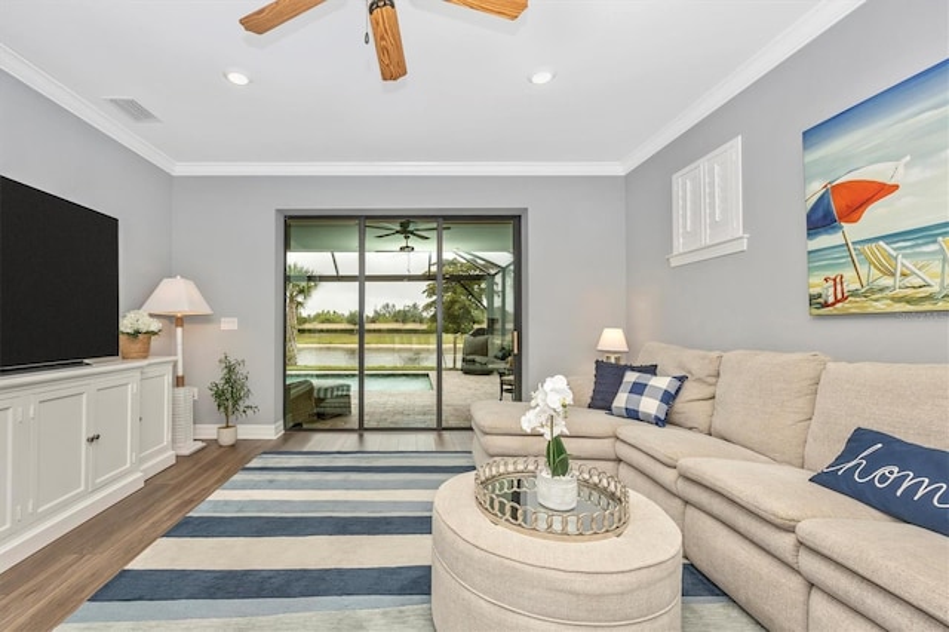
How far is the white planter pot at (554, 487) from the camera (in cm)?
162.2
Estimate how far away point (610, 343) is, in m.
4.078
